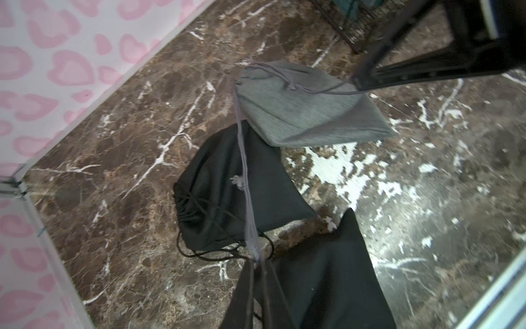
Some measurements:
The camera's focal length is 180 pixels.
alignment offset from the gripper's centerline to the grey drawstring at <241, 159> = 2.2 cm left; 2.9 cm down.
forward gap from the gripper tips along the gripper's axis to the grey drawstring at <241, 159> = 18.2 cm.
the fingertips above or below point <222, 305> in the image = Above.
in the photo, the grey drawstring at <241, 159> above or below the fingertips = Above.
